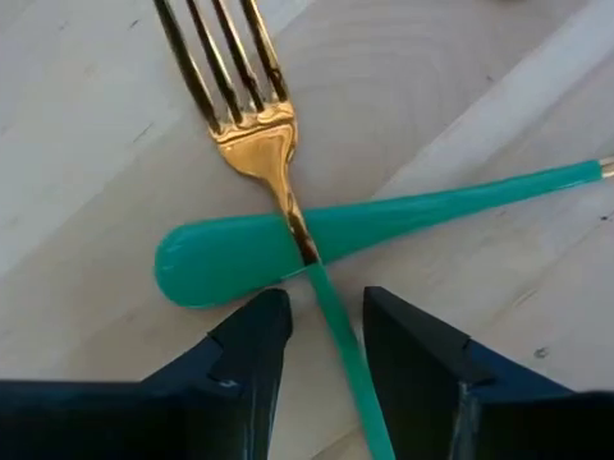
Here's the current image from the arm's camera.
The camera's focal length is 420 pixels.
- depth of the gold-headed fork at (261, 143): 100 mm.
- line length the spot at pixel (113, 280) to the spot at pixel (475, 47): 106 mm.
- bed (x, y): Not found.
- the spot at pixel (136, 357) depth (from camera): 100 mm.
